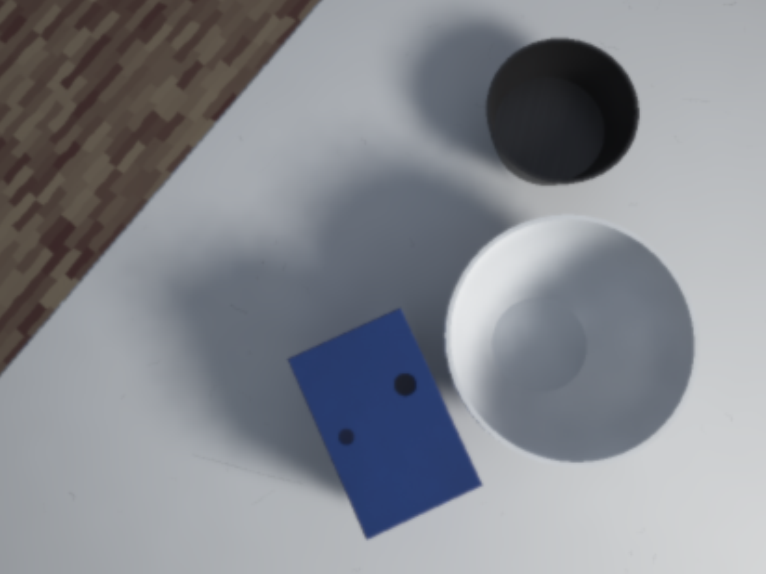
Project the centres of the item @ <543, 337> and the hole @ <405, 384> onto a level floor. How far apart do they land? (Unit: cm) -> 6.8 centimetres
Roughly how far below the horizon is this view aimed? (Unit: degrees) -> 82°
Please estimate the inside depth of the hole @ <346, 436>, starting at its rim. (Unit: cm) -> 0.4 centimetres
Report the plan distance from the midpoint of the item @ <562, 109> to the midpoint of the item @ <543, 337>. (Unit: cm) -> 10.5 centimetres
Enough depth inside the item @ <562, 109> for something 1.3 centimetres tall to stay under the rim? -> yes
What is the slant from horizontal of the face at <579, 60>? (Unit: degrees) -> 74°
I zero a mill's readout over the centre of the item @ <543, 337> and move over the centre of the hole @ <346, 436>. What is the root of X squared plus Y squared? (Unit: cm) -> 9.6 centimetres
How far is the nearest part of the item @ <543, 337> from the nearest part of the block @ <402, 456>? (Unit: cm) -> 0.7 centimetres
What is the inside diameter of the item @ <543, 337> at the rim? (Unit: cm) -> 9.5 centimetres
